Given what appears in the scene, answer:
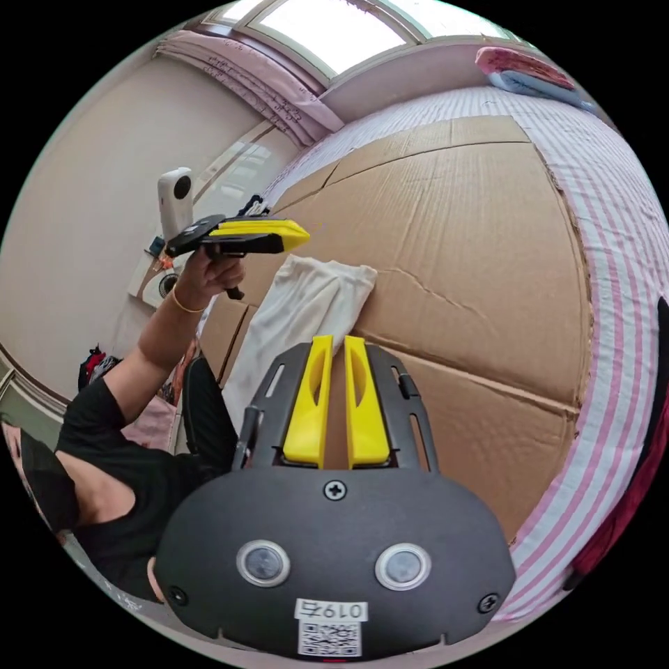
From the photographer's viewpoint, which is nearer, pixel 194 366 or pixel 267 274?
pixel 267 274

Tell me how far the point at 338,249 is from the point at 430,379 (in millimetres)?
548

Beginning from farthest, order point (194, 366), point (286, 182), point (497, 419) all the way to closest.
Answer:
point (286, 182)
point (194, 366)
point (497, 419)

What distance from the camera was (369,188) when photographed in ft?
2.359

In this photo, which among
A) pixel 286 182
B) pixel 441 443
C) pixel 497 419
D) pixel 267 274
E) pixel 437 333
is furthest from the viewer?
pixel 286 182

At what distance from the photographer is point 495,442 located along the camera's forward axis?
21.9 centimetres

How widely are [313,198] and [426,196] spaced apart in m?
0.893

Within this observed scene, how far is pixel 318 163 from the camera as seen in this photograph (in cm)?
165.7

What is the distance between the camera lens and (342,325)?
469 millimetres

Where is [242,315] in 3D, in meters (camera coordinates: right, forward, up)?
(-0.526, 1.037, 0.137)

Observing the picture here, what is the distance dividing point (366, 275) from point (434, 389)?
0.293 meters

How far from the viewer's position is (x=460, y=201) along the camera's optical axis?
15.70 inches

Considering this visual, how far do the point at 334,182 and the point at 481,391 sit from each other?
4.419ft

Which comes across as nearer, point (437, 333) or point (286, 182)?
point (437, 333)

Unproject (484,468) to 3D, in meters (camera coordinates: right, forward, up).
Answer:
(0.234, 0.213, -0.202)

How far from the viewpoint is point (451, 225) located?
398 millimetres

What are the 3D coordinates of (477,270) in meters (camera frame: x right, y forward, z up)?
(0.290, 0.324, 0.139)

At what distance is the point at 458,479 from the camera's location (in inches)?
9.13

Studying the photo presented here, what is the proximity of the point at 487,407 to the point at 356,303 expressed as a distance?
34.7 centimetres

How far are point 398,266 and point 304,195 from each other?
131.2 cm

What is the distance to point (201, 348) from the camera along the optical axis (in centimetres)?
146.8

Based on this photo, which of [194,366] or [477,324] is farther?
[194,366]

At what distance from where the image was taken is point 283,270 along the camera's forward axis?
0.790 metres
